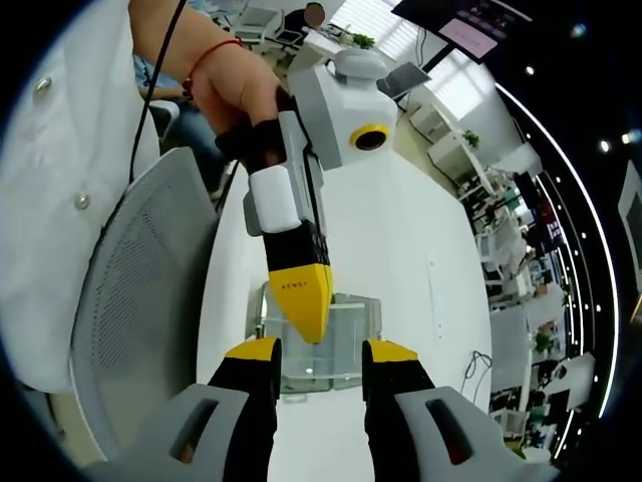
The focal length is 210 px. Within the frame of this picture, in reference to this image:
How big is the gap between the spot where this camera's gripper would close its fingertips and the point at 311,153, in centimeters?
13.3

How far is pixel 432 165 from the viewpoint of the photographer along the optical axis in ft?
10.815

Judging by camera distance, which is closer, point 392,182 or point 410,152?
point 392,182

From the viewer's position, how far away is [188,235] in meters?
0.257

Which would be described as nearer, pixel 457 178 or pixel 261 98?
pixel 261 98

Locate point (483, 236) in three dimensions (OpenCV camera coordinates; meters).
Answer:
(1.745, -0.103, 1.810)

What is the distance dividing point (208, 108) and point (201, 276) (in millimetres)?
268

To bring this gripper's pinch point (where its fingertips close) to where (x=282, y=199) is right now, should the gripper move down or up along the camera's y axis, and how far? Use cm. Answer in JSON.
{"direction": "up", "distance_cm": 8.4}

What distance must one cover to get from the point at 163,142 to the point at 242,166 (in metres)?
0.678

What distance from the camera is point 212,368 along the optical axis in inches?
9.28

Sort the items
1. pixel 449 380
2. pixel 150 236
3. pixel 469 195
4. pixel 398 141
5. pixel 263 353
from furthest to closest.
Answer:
pixel 469 195 → pixel 398 141 → pixel 449 380 → pixel 150 236 → pixel 263 353

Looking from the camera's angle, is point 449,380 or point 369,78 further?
point 449,380

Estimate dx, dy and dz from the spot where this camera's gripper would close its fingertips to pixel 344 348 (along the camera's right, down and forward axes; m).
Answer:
(0.035, 0.111, 0.201)

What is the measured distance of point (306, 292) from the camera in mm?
106

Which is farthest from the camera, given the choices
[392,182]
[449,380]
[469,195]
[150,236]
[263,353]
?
[469,195]

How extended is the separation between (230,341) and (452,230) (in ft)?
3.062

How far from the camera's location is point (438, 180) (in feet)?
10.257

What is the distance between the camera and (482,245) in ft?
5.723

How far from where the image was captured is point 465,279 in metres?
0.729

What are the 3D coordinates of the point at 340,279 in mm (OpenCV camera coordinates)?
(37, 66, 410)

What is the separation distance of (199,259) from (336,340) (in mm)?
257

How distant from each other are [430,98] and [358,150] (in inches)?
211.14

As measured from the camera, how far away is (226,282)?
29.8 centimetres

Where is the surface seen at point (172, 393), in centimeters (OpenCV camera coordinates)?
(-20.5, 20.2, 18.3)

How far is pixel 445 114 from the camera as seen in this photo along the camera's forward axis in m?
3.739

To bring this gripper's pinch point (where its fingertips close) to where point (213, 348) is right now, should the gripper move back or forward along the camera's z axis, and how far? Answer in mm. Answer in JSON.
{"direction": "forward", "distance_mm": 124}

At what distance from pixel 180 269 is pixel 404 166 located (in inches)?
33.42
